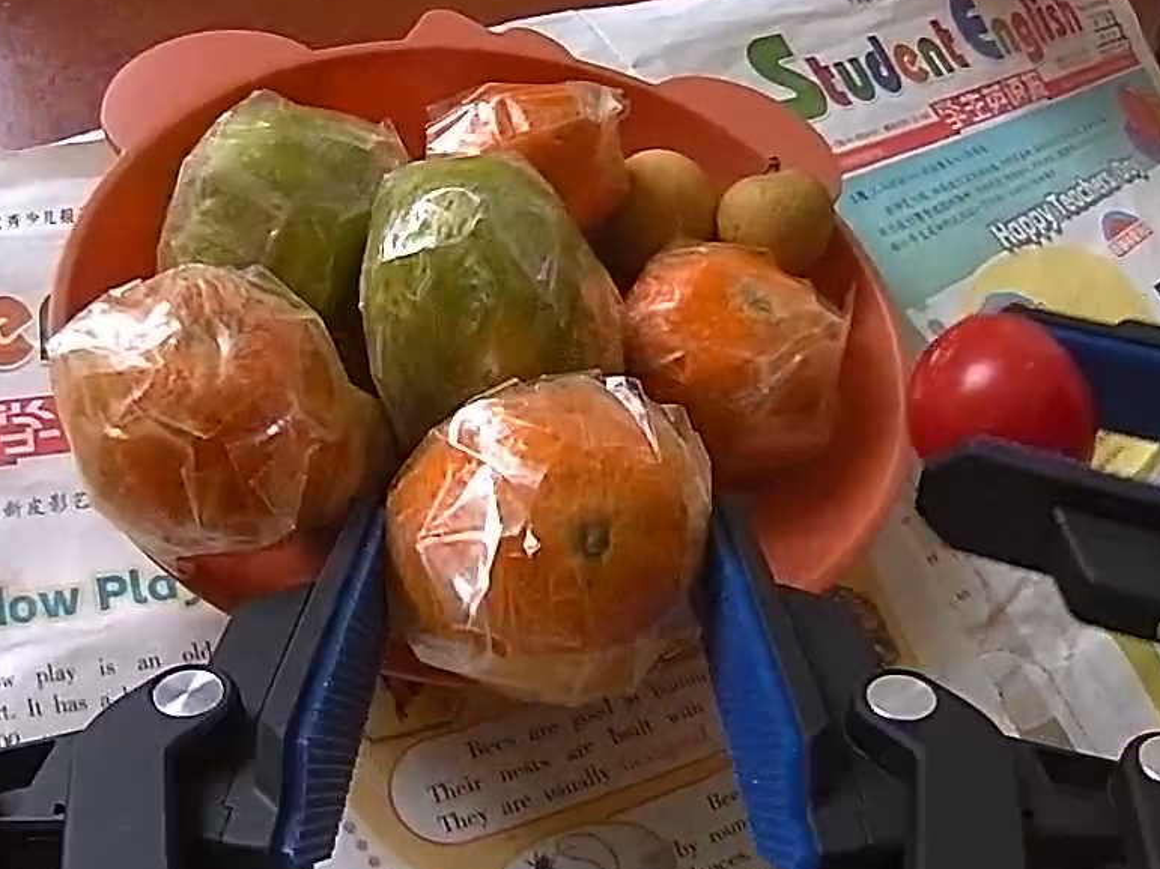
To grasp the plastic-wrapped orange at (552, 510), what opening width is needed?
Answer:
Looks like 3.7 centimeters.
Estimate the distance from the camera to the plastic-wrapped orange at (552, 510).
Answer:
I'd say 9.8 centimeters.
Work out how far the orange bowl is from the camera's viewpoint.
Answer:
Somewhere near 15.8 centimeters.
